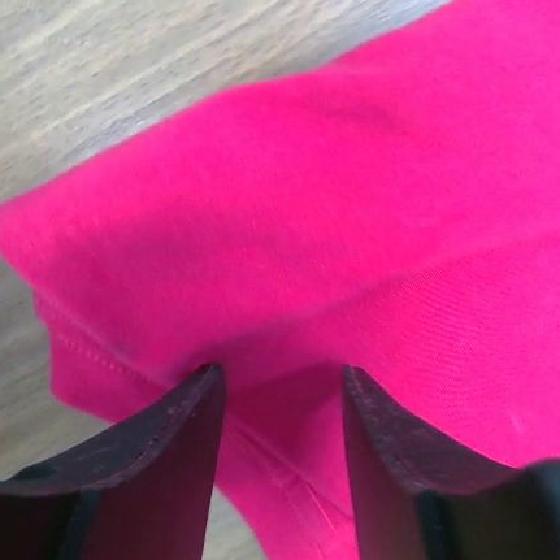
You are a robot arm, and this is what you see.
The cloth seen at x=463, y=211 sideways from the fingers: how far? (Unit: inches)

Right by 2 inches

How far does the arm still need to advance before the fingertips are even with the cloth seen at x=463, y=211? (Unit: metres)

0.03 metres

